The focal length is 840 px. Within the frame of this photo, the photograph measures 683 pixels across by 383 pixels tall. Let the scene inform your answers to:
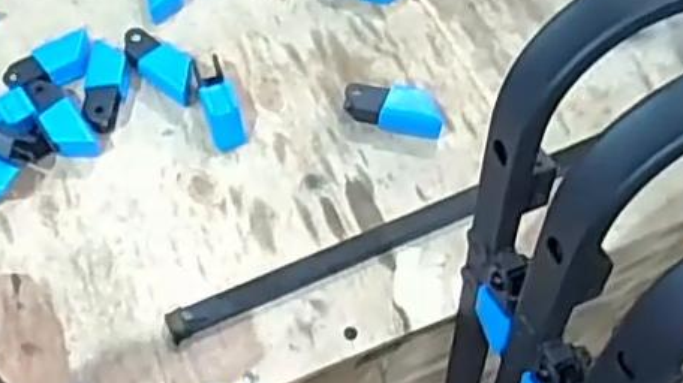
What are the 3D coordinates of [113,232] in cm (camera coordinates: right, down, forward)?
(-19.2, 3.5, 69.0)

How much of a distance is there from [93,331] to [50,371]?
1.73 inches

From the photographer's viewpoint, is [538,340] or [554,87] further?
[538,340]

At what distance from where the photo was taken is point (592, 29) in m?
0.431

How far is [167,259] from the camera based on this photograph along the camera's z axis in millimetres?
681

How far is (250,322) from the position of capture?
2.160 feet

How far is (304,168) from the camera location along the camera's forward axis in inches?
28.75

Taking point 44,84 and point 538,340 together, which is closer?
point 538,340

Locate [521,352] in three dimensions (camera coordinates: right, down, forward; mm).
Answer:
(115, 103, 554)

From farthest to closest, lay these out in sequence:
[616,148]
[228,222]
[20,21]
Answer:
1. [20,21]
2. [228,222]
3. [616,148]

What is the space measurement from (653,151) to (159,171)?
1.446 ft

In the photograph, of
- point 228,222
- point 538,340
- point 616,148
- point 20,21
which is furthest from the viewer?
point 20,21

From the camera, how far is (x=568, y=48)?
1.430 ft

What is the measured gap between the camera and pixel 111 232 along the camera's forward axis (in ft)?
2.263

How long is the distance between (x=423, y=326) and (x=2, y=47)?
1.550ft

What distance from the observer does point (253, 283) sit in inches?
26.44

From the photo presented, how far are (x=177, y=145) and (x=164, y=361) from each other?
19.7 centimetres

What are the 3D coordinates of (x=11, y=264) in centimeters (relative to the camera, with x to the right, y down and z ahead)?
(-27.3, 6.0, 67.3)

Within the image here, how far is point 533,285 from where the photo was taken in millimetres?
505

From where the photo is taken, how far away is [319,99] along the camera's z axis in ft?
2.528

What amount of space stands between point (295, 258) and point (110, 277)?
0.499ft

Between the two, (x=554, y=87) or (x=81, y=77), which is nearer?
(x=554, y=87)

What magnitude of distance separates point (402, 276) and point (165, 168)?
224mm
